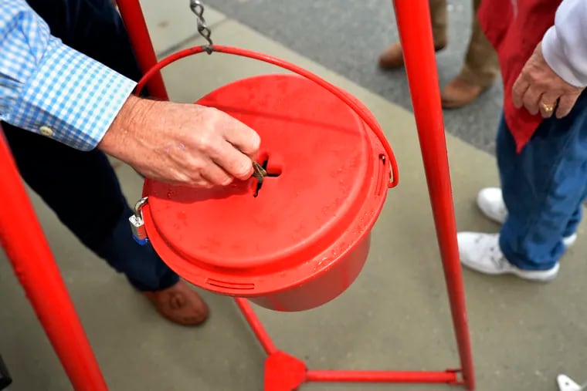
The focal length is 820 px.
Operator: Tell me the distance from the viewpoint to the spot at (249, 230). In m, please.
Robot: About 0.761 meters
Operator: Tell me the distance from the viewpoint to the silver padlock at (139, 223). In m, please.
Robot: About 0.793 meters
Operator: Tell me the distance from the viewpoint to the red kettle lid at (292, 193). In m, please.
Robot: About 0.771 meters
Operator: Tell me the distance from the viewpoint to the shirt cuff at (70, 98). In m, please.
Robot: About 0.717 meters
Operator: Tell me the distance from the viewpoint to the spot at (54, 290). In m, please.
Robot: About 0.638 meters
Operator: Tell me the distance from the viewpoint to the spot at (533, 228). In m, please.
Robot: About 1.114 meters
